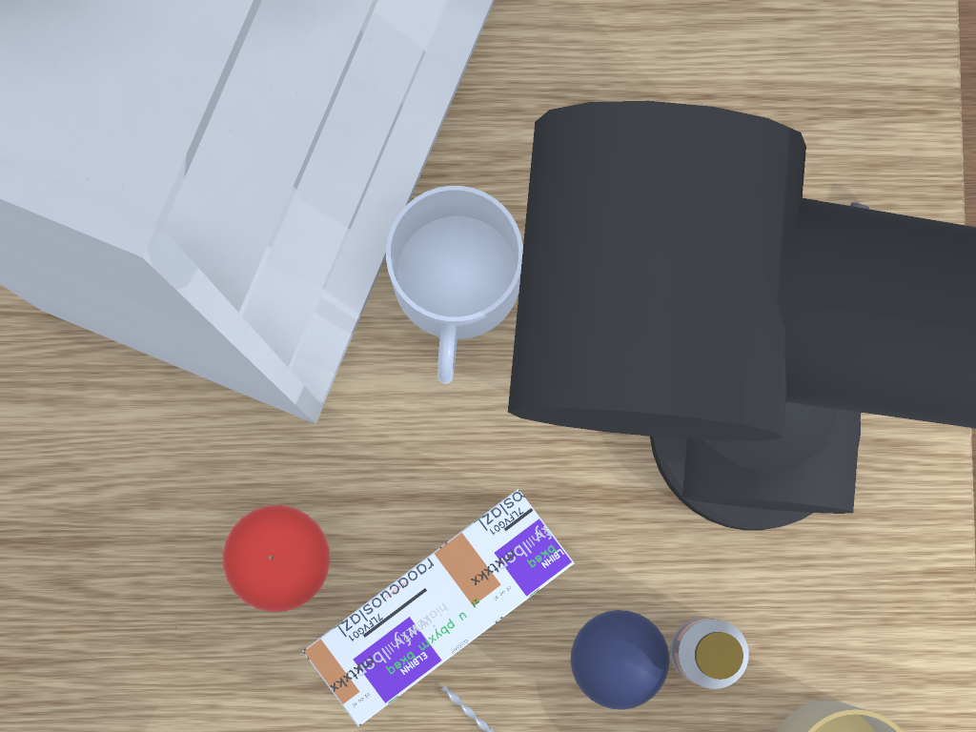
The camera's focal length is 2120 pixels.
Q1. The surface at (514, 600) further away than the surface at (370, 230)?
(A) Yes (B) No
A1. B

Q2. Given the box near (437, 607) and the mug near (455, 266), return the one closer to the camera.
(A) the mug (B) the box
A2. B

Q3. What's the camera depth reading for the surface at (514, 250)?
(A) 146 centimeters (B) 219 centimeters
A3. A

